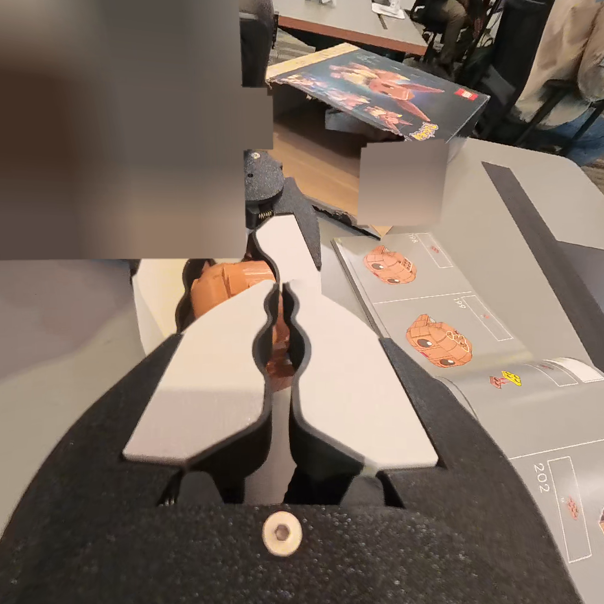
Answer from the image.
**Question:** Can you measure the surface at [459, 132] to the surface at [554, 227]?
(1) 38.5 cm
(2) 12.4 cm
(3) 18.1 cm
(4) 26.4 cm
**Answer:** 3

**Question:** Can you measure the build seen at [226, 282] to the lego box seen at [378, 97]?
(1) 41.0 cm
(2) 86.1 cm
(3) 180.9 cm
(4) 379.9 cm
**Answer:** 1

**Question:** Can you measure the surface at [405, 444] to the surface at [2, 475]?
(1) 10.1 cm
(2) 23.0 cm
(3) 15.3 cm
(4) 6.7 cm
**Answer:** 2

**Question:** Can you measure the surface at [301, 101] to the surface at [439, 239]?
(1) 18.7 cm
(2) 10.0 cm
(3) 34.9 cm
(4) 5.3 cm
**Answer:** 3

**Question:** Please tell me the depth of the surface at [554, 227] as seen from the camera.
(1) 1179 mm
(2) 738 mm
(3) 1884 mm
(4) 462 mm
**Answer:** 4

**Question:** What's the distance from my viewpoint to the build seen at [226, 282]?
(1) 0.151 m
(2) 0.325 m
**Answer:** 1

